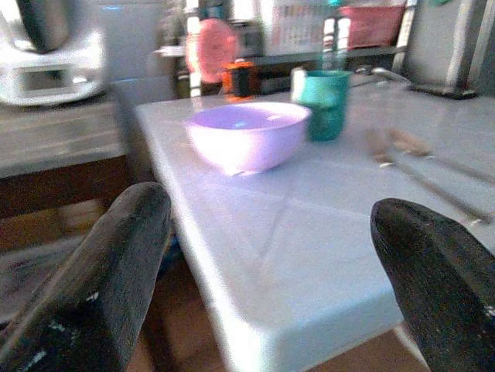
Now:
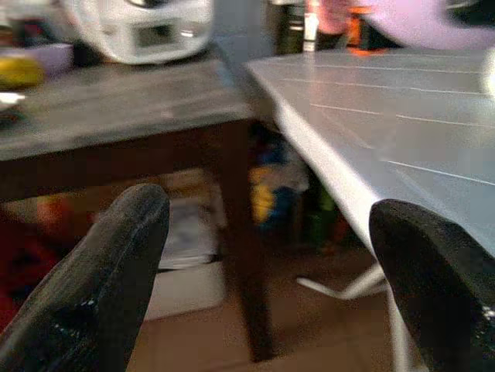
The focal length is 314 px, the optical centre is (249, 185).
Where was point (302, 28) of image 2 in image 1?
[188, 76]
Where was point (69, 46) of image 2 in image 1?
out of view
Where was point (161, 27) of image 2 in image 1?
[52, 72]
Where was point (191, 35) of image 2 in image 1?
[83, 80]
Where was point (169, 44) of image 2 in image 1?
[61, 88]
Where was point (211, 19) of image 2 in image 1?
[104, 66]
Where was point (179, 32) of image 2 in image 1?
[71, 77]
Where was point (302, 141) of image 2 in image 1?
[163, 172]
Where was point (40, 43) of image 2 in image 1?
out of view
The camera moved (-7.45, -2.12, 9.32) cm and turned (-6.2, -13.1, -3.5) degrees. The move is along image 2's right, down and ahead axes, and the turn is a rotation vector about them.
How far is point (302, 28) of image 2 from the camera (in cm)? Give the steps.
In image 1: (188, 76)
Lens distortion: small
With the camera's turn undone = (188, 76) rotated by (6.2, 13.1, 3.5) degrees = (267, 37)
Parallax in x = 267 - 302 = -35 px
Pixels from centre = 267 - 249 = 18 px
Depth = (focal length * move right - pixels from centre * move ahead) / parallax = (314 * (-7.45) - 18 * 9.32) / (-35) = (-2339.3 - 167.76) / (-35) = -2507.06 / (-35) = 71.6 cm
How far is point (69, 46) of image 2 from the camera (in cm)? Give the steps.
In image 1: out of view, so can't triangulate
Depth by eye ~ 80.5 cm
